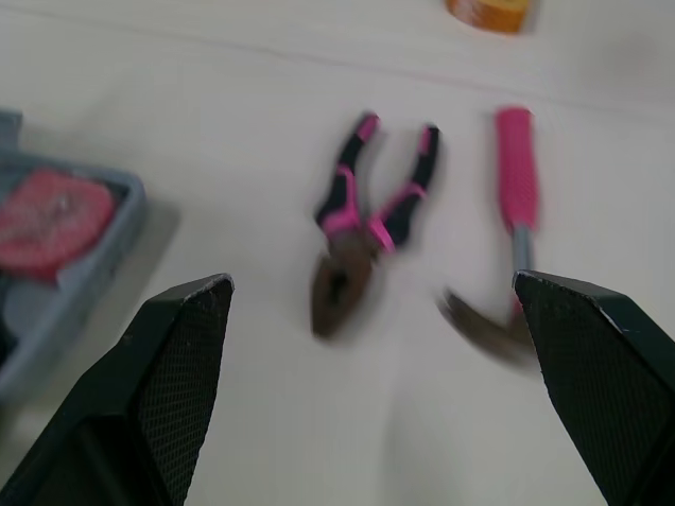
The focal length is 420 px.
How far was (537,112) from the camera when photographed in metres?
0.28

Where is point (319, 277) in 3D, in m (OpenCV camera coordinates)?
(-0.008, 0.011, 0.191)

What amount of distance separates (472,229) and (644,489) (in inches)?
6.67

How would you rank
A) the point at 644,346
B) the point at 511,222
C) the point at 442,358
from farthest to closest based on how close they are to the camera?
the point at 511,222 > the point at 442,358 > the point at 644,346

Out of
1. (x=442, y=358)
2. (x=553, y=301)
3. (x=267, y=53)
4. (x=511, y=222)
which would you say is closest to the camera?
(x=553, y=301)

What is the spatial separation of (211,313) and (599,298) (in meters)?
0.08

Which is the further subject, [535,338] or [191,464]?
[535,338]

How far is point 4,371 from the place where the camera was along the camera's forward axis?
15.4 centimetres

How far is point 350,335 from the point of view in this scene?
0.610ft

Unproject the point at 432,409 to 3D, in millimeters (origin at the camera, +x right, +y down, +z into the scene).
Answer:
(39, 64, 168)

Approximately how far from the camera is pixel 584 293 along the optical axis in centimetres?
7.7

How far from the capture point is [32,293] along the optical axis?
19.0 cm

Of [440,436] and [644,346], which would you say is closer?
[644,346]

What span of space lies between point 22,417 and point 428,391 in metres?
0.16

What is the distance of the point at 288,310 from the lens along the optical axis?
0.629 ft

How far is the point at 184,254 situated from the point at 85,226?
46 millimetres

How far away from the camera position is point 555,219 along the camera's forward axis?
226 mm

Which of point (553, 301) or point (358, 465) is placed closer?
point (553, 301)

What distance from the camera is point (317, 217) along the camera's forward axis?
216 mm

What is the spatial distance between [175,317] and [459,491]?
13.0 cm

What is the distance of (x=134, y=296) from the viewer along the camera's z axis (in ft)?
0.64

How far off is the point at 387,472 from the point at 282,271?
10.0cm

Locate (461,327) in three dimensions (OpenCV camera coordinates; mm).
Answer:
(56, 34, 189)
